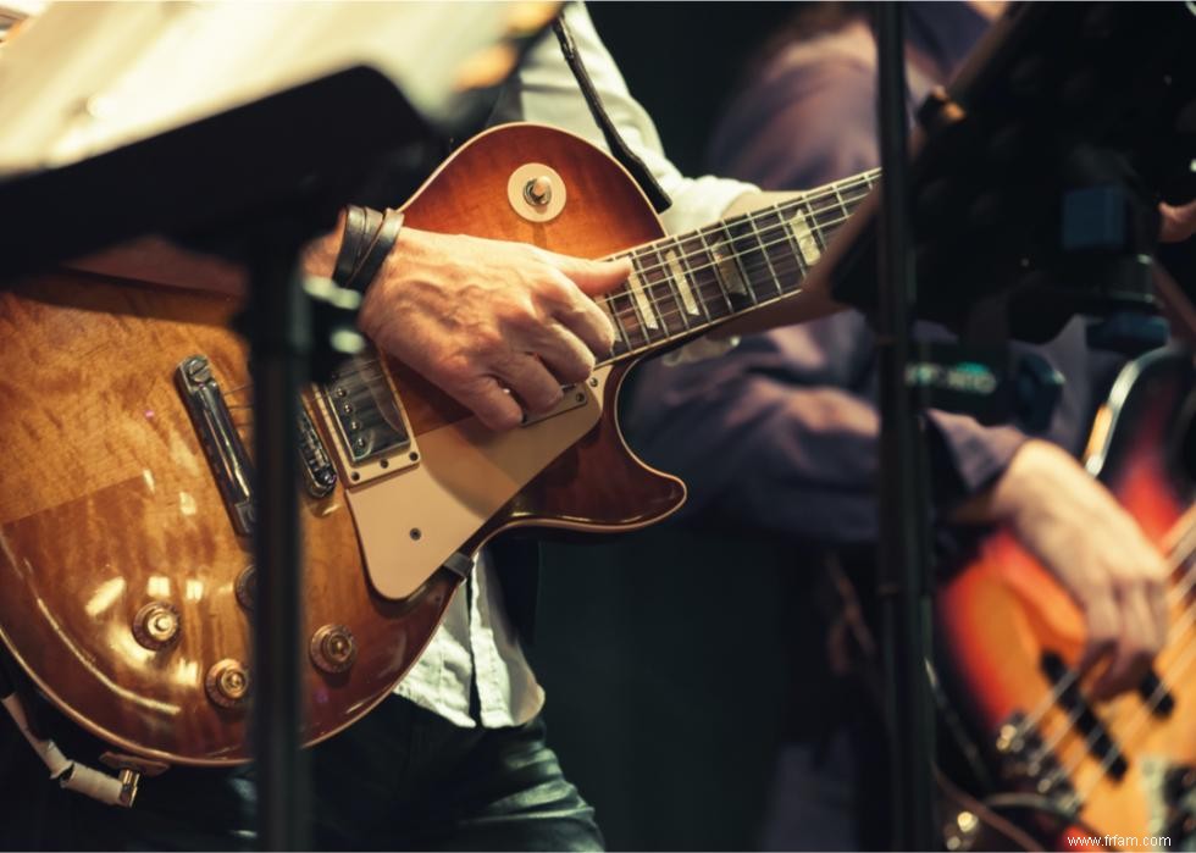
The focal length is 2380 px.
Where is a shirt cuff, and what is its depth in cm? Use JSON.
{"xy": [967, 457], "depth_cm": 176.5}
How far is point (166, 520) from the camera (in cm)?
121.4
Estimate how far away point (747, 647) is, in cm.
172.8
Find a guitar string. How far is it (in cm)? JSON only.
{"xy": [729, 237], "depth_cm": 140.6}
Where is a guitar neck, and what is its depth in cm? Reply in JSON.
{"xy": [725, 267], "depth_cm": 139.9}
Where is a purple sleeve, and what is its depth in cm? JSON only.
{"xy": [759, 439], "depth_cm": 173.7}
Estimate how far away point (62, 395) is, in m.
1.209
